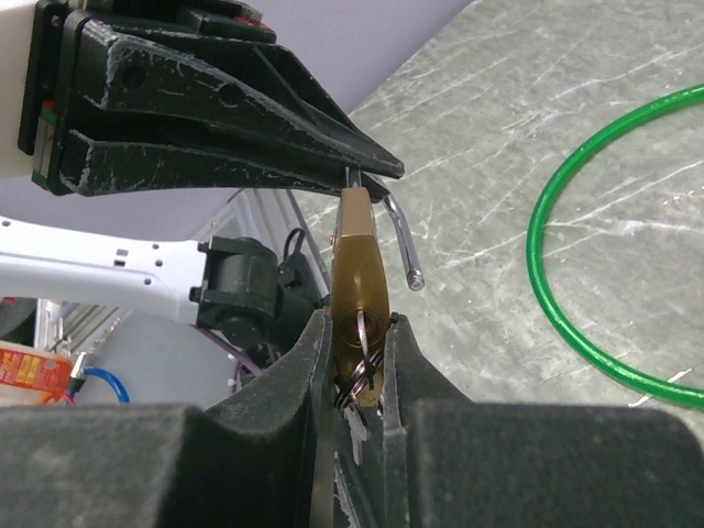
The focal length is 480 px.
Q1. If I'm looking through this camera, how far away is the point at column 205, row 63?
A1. 161 millimeters

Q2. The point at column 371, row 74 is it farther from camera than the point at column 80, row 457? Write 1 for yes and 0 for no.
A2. 1

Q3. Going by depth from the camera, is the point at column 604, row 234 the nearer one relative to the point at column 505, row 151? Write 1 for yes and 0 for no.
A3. 1

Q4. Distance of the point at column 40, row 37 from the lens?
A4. 143 millimeters

